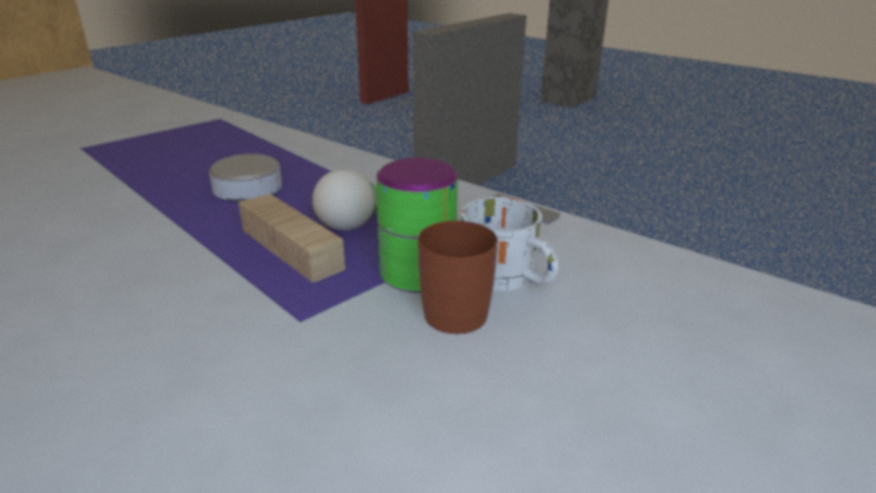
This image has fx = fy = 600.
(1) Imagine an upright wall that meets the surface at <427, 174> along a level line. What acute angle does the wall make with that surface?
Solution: about 90°
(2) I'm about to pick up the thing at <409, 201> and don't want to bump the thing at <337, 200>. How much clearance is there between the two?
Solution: about 6 centimeters
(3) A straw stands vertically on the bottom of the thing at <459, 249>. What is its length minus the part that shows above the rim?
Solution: about 7 centimeters
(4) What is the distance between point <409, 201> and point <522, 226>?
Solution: about 14 centimeters
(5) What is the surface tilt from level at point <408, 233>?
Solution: about 90°
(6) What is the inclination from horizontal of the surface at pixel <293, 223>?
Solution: about 0°
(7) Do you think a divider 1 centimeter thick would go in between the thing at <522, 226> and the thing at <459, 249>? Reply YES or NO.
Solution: YES
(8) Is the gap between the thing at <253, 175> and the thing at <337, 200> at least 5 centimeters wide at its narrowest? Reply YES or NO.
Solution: YES
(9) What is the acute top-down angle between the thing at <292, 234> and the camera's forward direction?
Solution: about 42°
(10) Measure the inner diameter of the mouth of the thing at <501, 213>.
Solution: about 7 centimeters
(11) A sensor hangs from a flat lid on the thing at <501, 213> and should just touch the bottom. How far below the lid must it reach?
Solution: about 6 centimeters
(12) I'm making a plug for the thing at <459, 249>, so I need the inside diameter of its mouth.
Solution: about 6 centimeters
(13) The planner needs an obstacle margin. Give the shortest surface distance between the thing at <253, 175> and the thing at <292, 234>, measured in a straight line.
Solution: about 6 centimeters
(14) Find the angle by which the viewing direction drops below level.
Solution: about 29°
